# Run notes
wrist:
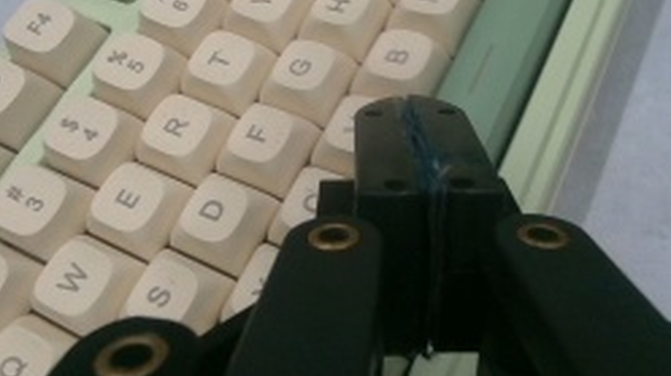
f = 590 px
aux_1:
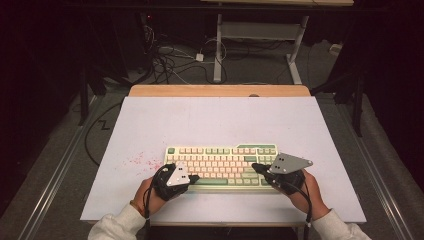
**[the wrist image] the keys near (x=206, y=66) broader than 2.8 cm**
No.

